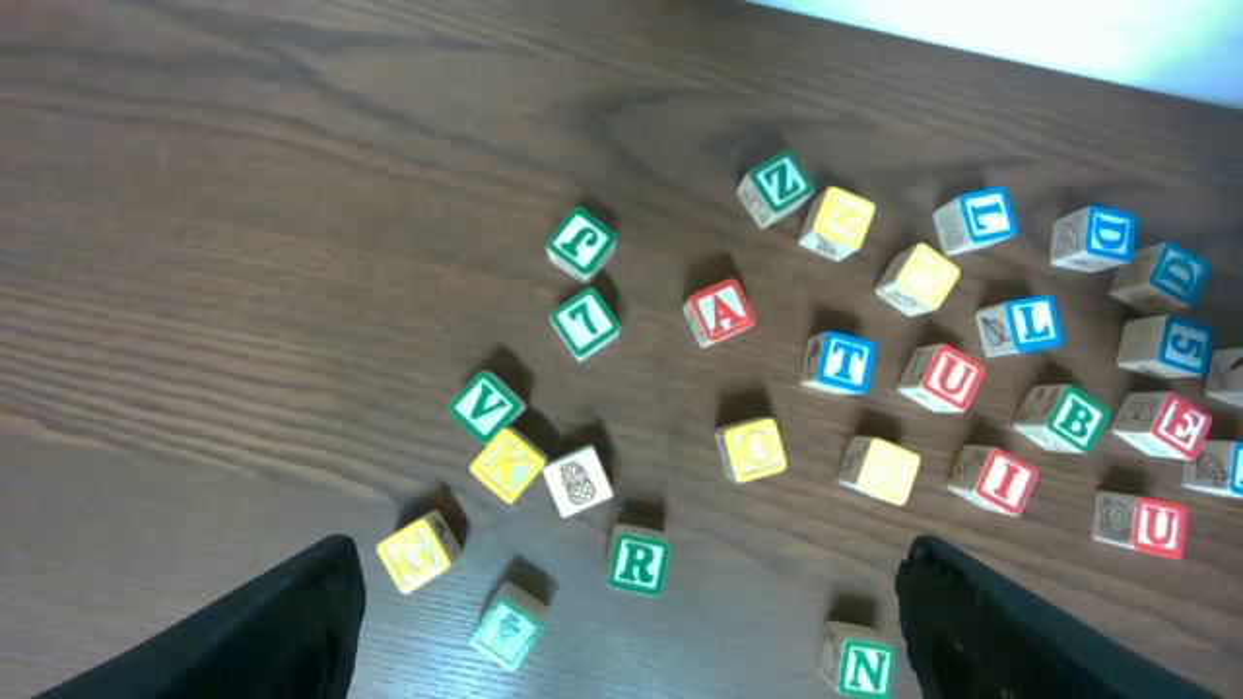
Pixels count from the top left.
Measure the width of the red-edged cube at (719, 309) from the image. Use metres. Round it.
0.03 metres.
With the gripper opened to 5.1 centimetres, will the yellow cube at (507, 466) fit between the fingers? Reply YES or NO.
YES.
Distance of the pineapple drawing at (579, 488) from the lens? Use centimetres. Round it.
34 centimetres.
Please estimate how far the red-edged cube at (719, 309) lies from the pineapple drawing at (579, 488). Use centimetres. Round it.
13 centimetres.
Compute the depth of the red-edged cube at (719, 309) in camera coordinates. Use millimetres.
358 millimetres.
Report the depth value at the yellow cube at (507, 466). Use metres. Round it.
0.34 metres.
